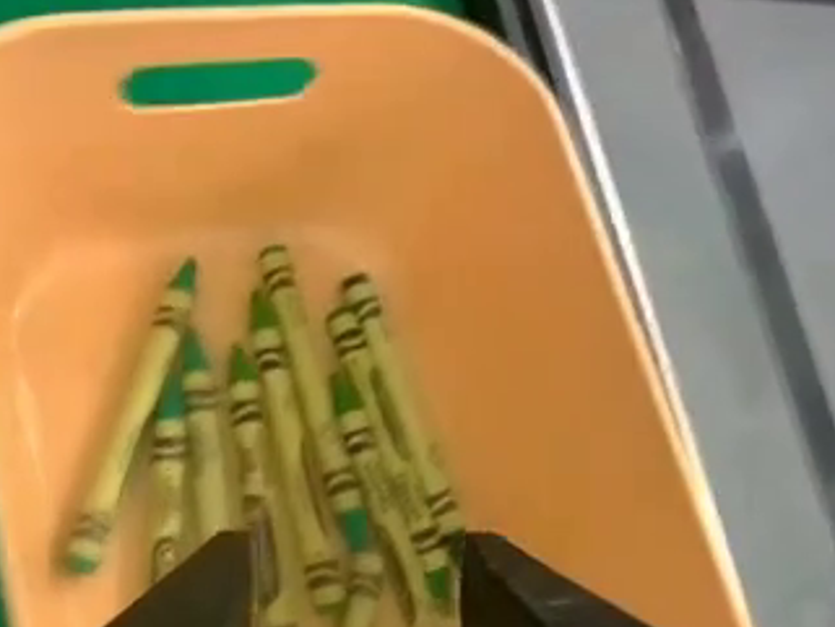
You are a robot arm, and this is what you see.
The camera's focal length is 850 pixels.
Was the camera aimed too far right to have the yellow-olive crayons at x=287, y=469 centred?
Options: yes | no
-> yes
Nudging the orange tray at x=609, y=365 so it sits nearer the image's vertical centre line means moving it which way, left or right?
Options: left | right
-> left
